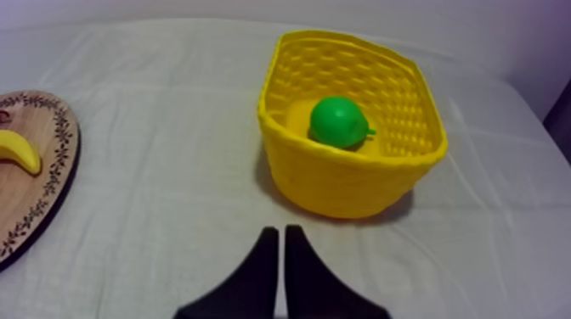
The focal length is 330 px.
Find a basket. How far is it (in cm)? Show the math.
Position in the image: (339, 182)
Opposite edges: (258, 101), (443, 157)
Span in the image = √((443 - 258)² + (157 - 101)²) = 193 px
Real span ≈ 16.6 cm
Distance = focal length × real span / span in the image = 330 × 16.6 / 193 = 28.4 cm
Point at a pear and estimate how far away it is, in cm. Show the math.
Position in the image: (338, 120)
Opposite edges: (321, 100), (351, 146)
Span in the image = √((351 - 321)² + (146 - 100)²) = 55 px
Real span ≈ 6.1 cm
Distance = focal length × real span / span in the image = 330 × 6.1 / 55 = 36.6 cm
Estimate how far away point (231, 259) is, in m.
0.279
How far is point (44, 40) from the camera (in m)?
0.460
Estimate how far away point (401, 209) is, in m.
0.355
